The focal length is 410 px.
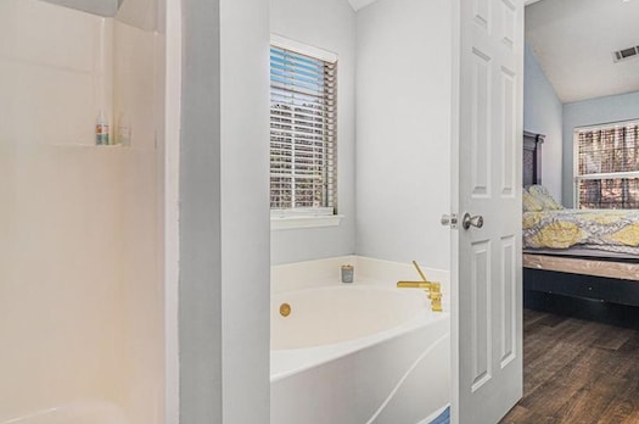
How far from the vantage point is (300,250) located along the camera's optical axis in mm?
2569

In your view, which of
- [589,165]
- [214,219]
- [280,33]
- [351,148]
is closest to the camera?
[214,219]

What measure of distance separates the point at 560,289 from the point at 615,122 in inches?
133

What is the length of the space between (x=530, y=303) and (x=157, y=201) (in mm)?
3768

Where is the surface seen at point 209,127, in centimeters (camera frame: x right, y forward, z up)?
(-26, 95, 20)

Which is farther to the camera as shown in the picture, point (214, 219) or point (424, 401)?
point (424, 401)

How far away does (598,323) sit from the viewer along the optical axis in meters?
3.26

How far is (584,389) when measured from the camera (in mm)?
2121

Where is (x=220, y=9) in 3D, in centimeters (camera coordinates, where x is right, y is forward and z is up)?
(-23, 95, 48)

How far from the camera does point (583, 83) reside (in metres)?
5.26

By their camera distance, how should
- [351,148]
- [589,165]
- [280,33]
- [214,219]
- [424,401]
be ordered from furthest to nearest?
[589,165] → [351,148] → [280,33] → [424,401] → [214,219]

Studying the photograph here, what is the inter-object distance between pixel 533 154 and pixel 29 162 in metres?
5.19

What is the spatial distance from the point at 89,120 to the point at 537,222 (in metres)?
3.46

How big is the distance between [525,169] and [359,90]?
299 centimetres

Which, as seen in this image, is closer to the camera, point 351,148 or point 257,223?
point 257,223

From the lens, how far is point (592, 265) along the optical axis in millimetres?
3107

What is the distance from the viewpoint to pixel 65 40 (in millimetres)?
1486

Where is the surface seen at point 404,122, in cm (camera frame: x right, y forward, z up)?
(55, 259, 57)

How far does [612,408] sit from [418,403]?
965 millimetres

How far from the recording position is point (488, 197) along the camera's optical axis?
1722 mm

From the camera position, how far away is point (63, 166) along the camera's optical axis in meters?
1.49

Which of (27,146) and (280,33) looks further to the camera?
(280,33)

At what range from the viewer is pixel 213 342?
38.3 inches
